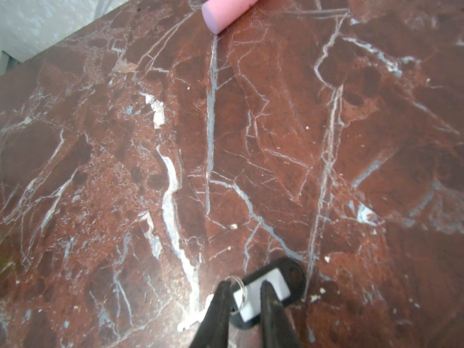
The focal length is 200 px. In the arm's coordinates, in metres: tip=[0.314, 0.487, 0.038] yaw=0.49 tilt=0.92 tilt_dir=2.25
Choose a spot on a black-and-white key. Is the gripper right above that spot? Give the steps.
Black-and-white key: at (282, 288)
Spot straight below the gripper: (249, 288)
Error right in the picture ≈ 0.019 m
Error up in the picture ≈ 0.000 m
Picture right, in the arm's axes = (cos(yaw), sin(yaw)) = (cos(0.49), sin(0.49)) = (0.882, 0.471)
Picture up, in the arm's axes = (-sin(yaw), cos(yaw)) = (-0.471, 0.882)
Move = error right * picture right + error up * picture up = 0.019 * (0.882, 0.471) + 0.000 * (-0.471, 0.882) = (0.017, 0.009) m
New position = tip + move = (0.314, 0.487) + (0.017, 0.009) = (0.331, 0.496) m
Length of the move = sqrt(0.017^2 + 0.009^2) = 0.019 m
Lined up (within 0.02 m)? 0.019 < 0.02, so yes
